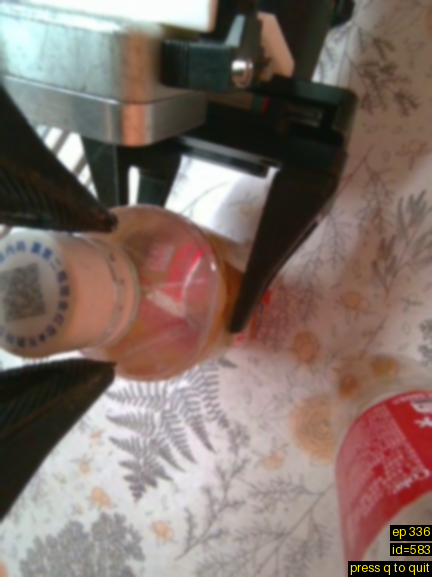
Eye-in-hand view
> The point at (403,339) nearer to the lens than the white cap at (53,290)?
no
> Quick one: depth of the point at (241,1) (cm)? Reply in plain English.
Looks like 7.5 cm.
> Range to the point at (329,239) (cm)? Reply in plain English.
The camera is 23.8 cm from the point at (329,239).
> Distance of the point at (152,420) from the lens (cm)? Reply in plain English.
I'd estimate 27.4 cm.
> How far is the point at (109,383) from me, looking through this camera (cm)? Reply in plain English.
8.6 cm.
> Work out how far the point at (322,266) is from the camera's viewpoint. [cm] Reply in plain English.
The depth is 24.0 cm.
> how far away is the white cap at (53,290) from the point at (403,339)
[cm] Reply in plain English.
Estimated: 21.8 cm.
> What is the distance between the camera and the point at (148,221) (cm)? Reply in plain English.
The camera is 12.9 cm from the point at (148,221).
